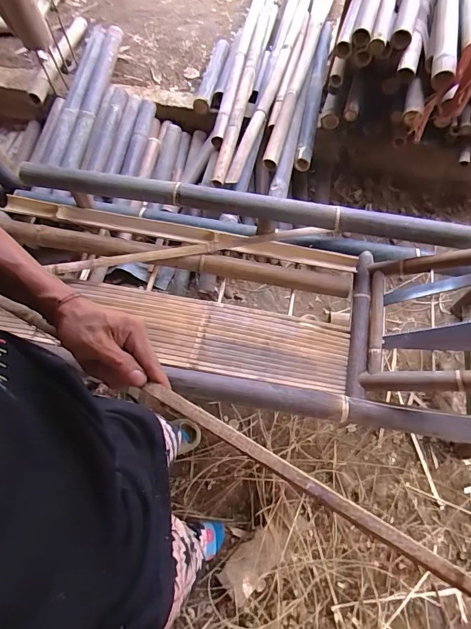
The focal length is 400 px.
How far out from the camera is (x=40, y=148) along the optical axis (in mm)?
1595

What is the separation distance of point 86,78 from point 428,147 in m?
1.396

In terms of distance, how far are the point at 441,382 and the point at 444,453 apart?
0.475 meters

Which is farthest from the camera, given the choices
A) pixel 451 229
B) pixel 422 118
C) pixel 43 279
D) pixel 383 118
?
pixel 383 118

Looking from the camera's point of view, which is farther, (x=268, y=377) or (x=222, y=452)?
(x=222, y=452)

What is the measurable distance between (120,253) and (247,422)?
68.1cm

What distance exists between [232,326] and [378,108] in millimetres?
987

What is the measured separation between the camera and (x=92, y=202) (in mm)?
1284

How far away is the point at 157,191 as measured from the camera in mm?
1154

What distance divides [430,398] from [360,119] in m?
1.062

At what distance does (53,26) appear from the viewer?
1608 millimetres

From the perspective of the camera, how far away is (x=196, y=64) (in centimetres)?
172.8

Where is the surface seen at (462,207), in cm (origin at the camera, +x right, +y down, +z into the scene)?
(97.6, -46.0, 167.6)

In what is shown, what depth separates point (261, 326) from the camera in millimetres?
1158

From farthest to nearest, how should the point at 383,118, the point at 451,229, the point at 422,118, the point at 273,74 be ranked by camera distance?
the point at 273,74 → the point at 383,118 → the point at 422,118 → the point at 451,229

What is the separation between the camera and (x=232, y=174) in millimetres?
1382

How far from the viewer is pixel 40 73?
1625mm

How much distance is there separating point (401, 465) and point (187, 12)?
209.9 cm

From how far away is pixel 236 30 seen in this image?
5.827 ft

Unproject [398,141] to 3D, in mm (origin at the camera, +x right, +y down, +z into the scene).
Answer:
(601, -635, 1440)

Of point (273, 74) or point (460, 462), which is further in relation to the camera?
point (273, 74)

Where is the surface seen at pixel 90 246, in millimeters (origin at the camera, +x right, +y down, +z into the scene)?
(-438, -205, 1230)
